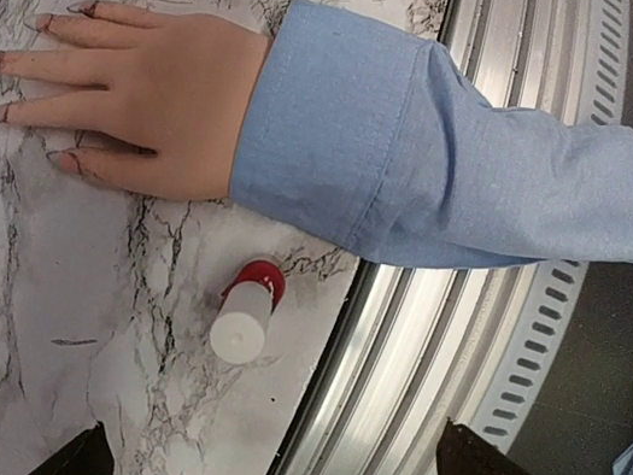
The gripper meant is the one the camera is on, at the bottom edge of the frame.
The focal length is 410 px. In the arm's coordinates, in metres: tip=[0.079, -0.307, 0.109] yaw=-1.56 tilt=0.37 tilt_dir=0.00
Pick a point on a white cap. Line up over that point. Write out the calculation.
White cap: at (236, 333)
Where the gripper would land: (274, 343)
Gap right in the picture ≈ -0.010 m
Gap up in the picture ≈ 0.030 m
Picture right, in the arm's axes = (cos(yaw), sin(yaw)) = (cos(-1.56), sin(-1.56)) = (0.011, -1.000)
Picture up, in the arm's axes = (-sin(yaw), cos(yaw)) = (1.000, 0.011)
Move = gap right · picture right + gap up · picture up = -0.010 · (0.011, -1.000) + 0.030 · (1.000, 0.011) = (0.030, 0.010) m
New position = tip + move = (0.079, -0.307) + (0.030, 0.010) = (0.109, -0.297) m
Distance to move = √(0.030² + 0.010²) = 0.032 m
Lined up before moving (within 0.02 m)? 0.032 ≥ 0.02, so no
